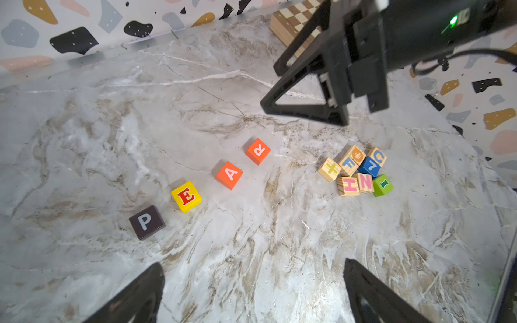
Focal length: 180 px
What is the remaining forward travel for the fingers to reach the block seen at (x=229, y=175)? -> 170 mm.
Does the cube seen at (x=383, y=186) sit on the left-hand side of the gripper in this picture? True or false? -> False.
Going 100 mm along the direction the fingers point: short of the cube seen at (x=383, y=186) still? True or false? -> True.
Does the block seen at (x=229, y=175) lie left or right of the jaws? -> Left.
